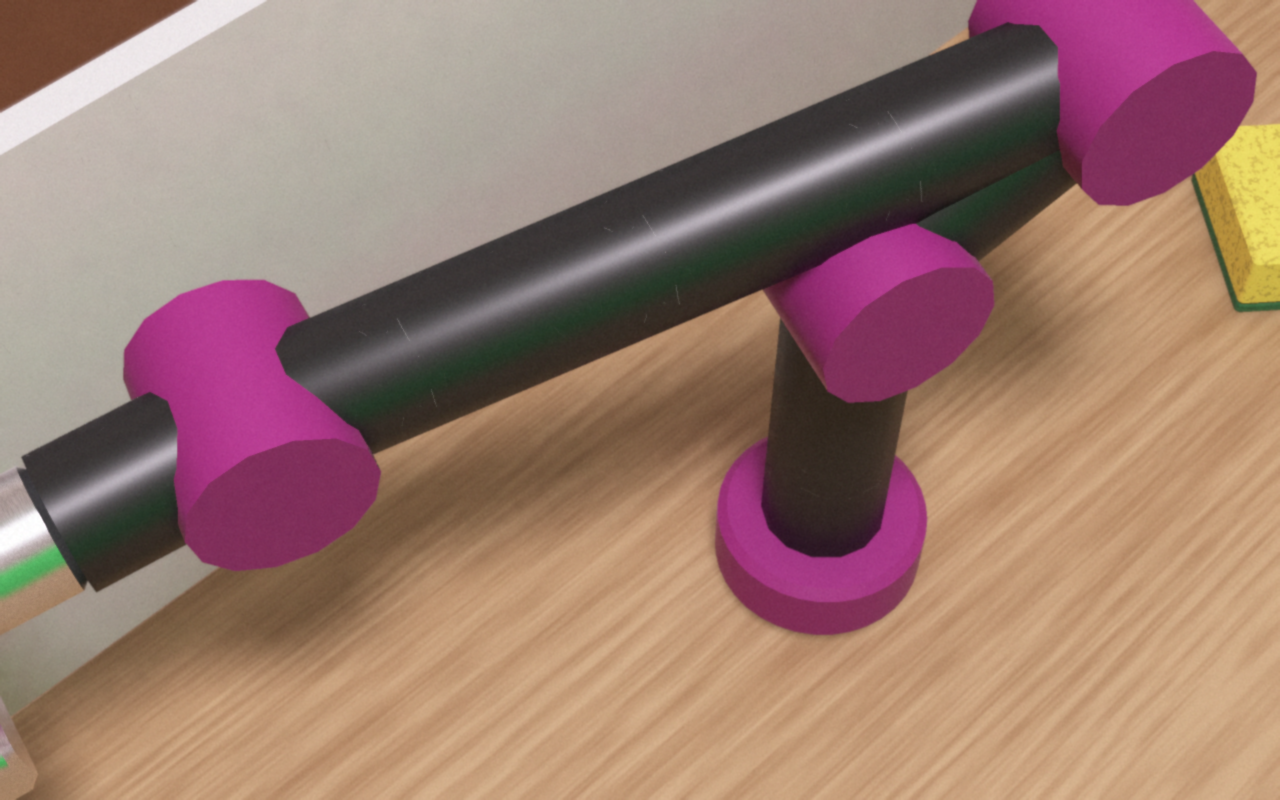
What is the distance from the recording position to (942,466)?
0.863m

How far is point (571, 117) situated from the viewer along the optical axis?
3.465 feet

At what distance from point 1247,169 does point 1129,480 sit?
0.173 m

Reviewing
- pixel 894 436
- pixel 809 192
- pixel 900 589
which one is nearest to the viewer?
pixel 809 192

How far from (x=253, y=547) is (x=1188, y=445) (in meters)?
0.440

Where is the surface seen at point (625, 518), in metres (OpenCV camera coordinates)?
(-0.006, 0.052, 0.846)

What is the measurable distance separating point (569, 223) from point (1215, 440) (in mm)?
376

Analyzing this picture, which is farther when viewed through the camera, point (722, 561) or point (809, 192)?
point (722, 561)

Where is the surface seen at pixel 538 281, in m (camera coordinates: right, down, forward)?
(-0.033, -0.039, 0.629)

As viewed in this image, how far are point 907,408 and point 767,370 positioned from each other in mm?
67

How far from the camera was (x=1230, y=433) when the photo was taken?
0.875 m

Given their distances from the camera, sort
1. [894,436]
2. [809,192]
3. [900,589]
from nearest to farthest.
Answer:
[809,192] → [894,436] → [900,589]

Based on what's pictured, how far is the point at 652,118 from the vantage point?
1.117 m

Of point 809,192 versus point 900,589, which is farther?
point 900,589

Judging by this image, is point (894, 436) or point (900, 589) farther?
point (900, 589)

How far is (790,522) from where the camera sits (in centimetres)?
78.1

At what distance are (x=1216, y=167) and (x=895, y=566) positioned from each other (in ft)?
0.933

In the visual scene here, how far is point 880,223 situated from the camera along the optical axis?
25.20 inches

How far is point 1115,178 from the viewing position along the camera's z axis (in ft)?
2.111

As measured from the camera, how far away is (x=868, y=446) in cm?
73.3

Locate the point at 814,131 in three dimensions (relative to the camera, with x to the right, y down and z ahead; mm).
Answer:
(57, -88, 634)

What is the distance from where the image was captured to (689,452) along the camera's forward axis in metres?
0.867

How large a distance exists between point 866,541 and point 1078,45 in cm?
24.6
